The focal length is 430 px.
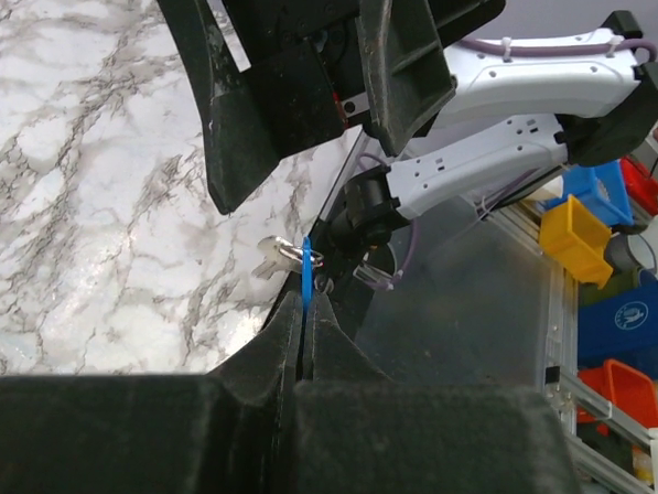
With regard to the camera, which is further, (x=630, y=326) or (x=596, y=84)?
(x=630, y=326)

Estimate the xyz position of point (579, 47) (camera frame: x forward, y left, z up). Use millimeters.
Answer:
(359, -210, 167)

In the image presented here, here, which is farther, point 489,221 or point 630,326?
point 630,326

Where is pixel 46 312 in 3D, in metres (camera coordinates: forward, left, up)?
(0.430, 0.285, -0.066)

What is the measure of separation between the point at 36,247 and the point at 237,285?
0.22 m

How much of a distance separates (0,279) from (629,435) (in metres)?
1.03

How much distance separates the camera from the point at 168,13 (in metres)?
0.20

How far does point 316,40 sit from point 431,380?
549 mm

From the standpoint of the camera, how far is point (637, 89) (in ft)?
1.20

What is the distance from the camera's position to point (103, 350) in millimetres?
443

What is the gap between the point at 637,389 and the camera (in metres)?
1.74

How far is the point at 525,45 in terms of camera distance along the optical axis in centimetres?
35.3

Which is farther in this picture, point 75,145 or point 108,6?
point 108,6

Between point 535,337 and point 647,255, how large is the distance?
7.161 feet

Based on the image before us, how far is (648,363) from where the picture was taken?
76.75 inches

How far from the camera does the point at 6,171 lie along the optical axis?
1.515 ft

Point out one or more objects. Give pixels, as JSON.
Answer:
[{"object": "keys", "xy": [278, 250]}, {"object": "blue tag", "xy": [304, 279]}, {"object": "keyring", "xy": [315, 257]}]

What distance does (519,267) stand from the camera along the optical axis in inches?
34.11
